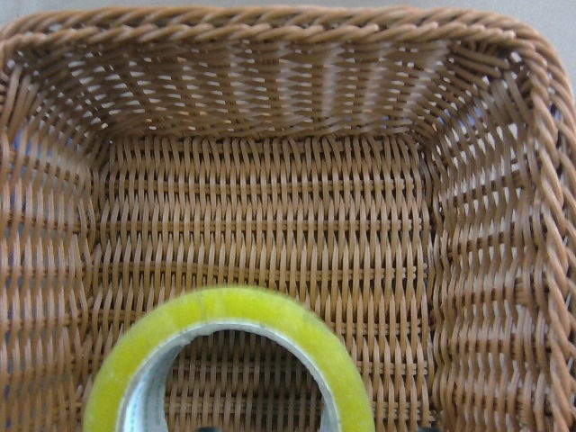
**How far away from the viewer does pixel 350,114 sit? A rough figure will do.**
About 0.21 meters

**Quick one: depth of pixel 449,239? A rough figure will do.**
About 0.21 meters

**Please estimate how far pixel 170,237 lies from pixel 449,239. A rough figure will do.**
About 0.14 meters

**Can you see whether pixel 520,89 or pixel 212,339 is farther from the camera?**
Pixel 212,339

**Which is nearest the camera out of pixel 6,274 and pixel 65,144?**
Pixel 6,274

**What's the 3D distance pixel 520,89 to pixel 6,274? A rough figure will do.**
About 0.23 meters

